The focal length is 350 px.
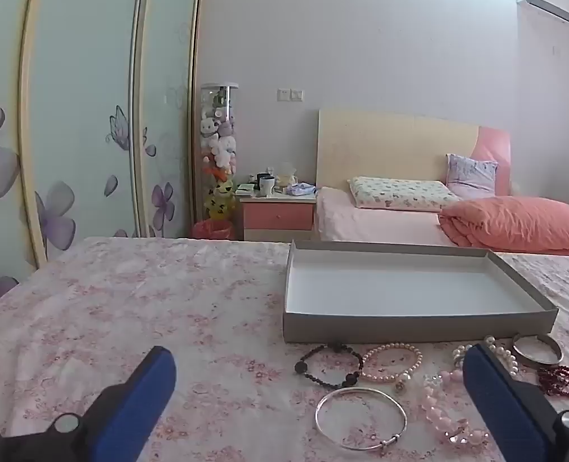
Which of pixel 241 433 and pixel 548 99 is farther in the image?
pixel 548 99

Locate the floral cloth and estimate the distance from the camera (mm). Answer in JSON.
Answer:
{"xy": [98, 314], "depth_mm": 367}

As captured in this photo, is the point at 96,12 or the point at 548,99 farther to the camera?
the point at 548,99

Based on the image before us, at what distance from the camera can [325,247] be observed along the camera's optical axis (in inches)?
20.33

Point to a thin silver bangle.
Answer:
(360, 418)

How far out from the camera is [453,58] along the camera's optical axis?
6.923 ft

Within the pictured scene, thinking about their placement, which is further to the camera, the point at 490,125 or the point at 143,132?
the point at 490,125

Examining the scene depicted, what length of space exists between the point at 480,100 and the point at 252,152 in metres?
1.758

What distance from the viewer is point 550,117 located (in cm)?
216.9

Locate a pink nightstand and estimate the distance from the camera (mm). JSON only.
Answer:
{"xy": [276, 218], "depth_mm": 2157}

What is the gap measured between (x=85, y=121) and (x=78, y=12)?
0.430m

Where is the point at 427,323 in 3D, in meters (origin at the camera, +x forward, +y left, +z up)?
(0.315, -0.141, -0.091)

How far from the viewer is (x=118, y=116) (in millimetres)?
1359

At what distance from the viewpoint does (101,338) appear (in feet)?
1.059

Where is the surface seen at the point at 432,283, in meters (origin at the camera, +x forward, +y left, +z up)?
(0.451, -0.208, -0.073)

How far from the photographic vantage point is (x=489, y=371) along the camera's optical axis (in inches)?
3.27

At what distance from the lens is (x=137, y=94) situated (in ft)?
4.761

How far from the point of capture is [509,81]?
2.119 metres

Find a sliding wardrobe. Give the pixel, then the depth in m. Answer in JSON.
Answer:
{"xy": [41, 111], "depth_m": 0.846}

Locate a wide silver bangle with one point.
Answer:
(537,350)

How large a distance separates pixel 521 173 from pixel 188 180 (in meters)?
2.619

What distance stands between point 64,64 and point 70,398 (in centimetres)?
113.6

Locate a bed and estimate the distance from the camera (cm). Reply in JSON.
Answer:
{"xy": [413, 218], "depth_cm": 179.3}
